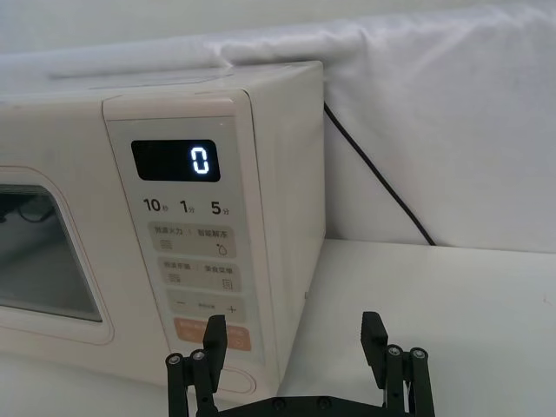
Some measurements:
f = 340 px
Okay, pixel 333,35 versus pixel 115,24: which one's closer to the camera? The nearer to the camera, of pixel 333,35 and pixel 115,24, is pixel 333,35.
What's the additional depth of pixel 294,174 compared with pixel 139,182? The additional distance from the camera to pixel 294,174, beyond pixel 139,182, is 87 mm.
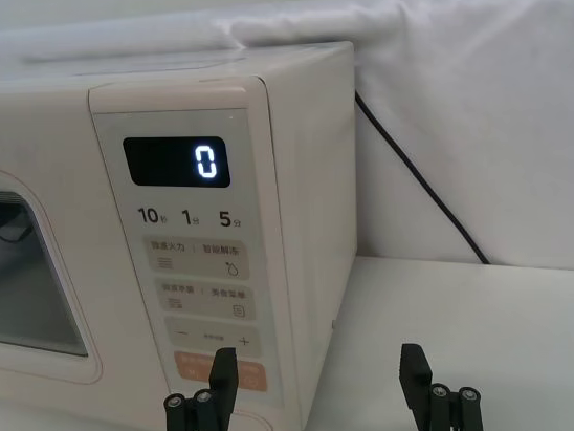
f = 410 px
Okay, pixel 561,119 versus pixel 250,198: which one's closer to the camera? The nearer to the camera, of pixel 561,119 and pixel 250,198, is pixel 250,198.
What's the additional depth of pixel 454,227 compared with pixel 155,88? The additional distance from the camera to pixel 454,227, beyond pixel 155,88, is 290 mm.
